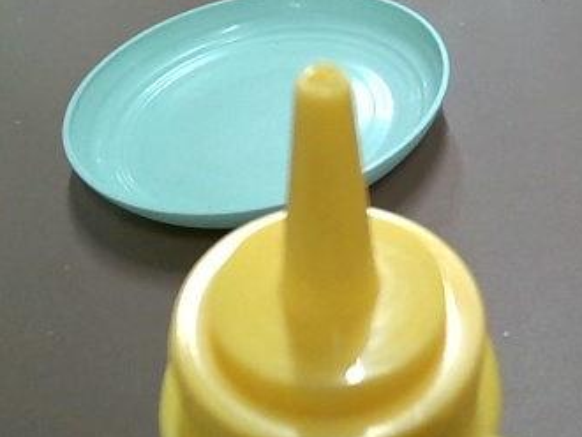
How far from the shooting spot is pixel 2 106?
44.2 cm

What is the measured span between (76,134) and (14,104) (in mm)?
101

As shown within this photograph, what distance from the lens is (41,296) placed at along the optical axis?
31.7 centimetres

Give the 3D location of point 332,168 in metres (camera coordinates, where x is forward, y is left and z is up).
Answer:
(0.078, -0.005, 0.006)

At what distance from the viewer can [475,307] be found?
0.296ft

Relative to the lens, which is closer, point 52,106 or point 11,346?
point 11,346

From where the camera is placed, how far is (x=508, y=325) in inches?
9.99

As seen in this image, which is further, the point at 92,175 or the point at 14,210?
the point at 14,210

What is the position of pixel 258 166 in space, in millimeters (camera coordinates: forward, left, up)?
(343, 15, 26)

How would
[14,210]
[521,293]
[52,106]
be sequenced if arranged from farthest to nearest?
[52,106], [14,210], [521,293]

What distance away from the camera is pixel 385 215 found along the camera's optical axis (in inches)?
3.77

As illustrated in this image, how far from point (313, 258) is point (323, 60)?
332 millimetres

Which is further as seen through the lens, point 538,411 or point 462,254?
point 462,254

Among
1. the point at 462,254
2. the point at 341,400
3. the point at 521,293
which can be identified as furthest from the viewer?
the point at 462,254

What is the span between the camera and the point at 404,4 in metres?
0.446

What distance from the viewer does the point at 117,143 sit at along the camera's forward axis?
0.375 metres

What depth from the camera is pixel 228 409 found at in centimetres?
8.0

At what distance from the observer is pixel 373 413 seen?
0.079m

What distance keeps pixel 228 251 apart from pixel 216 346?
0.015 m

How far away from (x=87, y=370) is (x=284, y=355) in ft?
0.725

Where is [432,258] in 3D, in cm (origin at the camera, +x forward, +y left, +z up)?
(9.2, -1.9, -0.5)

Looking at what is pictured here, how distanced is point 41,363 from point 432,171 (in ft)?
0.620

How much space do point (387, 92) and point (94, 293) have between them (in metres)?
0.177
